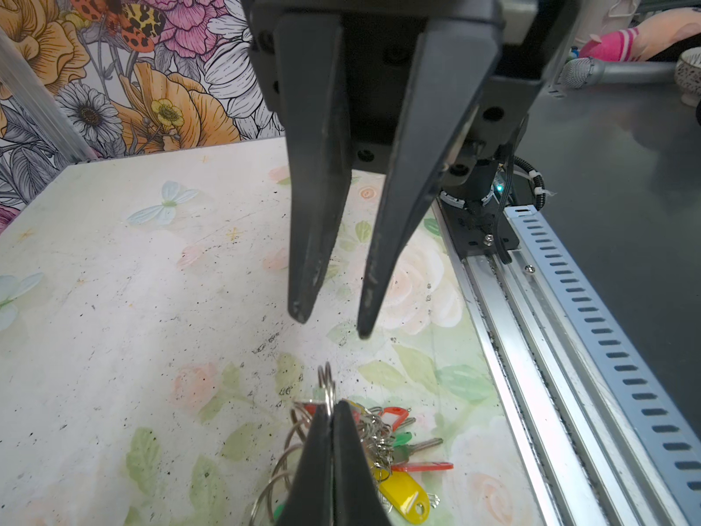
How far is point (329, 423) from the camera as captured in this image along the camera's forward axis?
0.08 meters

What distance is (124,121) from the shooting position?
612 mm

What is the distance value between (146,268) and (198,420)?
22.5 cm

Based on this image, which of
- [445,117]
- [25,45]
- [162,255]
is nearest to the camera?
[445,117]

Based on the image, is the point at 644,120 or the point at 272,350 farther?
the point at 644,120

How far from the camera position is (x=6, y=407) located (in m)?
0.29

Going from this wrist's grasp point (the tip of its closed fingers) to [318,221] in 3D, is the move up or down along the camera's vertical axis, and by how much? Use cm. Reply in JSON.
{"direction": "up", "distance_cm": 5.8}

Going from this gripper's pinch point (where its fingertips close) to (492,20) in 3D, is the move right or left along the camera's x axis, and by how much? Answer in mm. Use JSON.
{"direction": "right", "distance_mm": 43}

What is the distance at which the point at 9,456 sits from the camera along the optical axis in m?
0.26

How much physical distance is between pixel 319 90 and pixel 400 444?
249mm

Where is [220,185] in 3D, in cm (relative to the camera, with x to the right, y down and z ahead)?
(-22.6, -12.6, 49.5)

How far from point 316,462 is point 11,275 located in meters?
0.59

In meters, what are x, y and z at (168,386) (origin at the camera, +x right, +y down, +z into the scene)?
(-0.182, 0.115, 0.289)

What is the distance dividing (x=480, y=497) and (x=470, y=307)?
6.08 inches

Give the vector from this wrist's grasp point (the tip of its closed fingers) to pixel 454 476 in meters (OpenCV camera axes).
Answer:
(0.085, 0.103, 0.139)

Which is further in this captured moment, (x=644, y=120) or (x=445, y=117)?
(x=644, y=120)

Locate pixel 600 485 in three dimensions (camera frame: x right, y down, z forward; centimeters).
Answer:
(18.1, 15.0, 23.1)

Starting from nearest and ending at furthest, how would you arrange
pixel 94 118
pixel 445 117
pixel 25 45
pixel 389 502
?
1. pixel 445 117
2. pixel 389 502
3. pixel 25 45
4. pixel 94 118

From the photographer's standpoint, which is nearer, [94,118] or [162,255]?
[162,255]

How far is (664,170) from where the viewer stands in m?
0.42

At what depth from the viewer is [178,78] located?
1.842ft

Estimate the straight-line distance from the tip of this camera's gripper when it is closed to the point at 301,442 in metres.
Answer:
0.19

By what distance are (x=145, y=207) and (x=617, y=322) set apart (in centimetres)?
63.9

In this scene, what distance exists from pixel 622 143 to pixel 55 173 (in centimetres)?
106.8

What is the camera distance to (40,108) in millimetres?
559

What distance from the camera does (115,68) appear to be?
539 millimetres

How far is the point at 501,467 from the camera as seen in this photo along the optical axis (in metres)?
0.24
